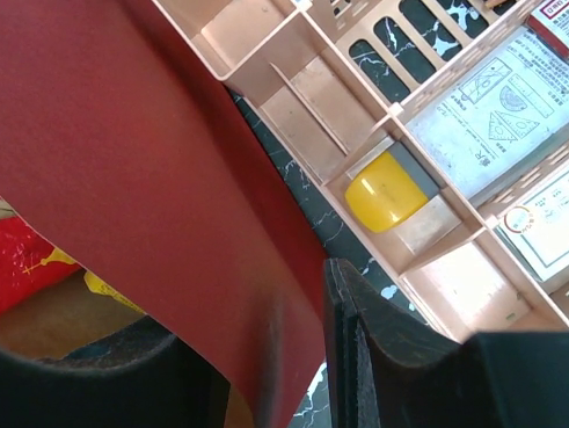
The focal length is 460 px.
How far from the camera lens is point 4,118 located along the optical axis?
3.87 inches

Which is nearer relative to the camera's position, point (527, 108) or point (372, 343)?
point (372, 343)

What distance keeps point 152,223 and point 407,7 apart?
288 millimetres

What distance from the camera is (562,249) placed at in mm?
273

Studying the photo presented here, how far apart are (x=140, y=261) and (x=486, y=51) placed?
27.8 centimetres

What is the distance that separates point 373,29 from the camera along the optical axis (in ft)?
1.094

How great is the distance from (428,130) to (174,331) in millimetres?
273

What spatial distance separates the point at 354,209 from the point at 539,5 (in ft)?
0.588

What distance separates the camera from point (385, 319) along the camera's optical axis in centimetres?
9.0

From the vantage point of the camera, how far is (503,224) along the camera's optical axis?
28.0 cm

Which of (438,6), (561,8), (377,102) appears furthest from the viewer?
(438,6)

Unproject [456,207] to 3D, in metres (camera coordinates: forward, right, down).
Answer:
(0.284, 0.109, -0.004)

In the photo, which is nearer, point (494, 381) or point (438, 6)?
point (494, 381)

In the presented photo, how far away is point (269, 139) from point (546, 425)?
33.4cm

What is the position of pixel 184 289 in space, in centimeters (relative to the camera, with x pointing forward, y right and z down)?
(10.7, -2.3, 1.8)

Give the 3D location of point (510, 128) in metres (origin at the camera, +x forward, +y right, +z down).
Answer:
(0.299, 0.152, -0.058)

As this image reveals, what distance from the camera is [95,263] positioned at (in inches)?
3.61

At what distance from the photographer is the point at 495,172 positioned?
0.988ft

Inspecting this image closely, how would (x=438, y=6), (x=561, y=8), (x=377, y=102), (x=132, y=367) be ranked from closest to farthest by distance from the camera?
(x=132, y=367), (x=377, y=102), (x=561, y=8), (x=438, y=6)

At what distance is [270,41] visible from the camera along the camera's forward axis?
0.265 meters

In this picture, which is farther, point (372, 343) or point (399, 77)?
point (399, 77)

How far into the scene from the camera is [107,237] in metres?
0.099
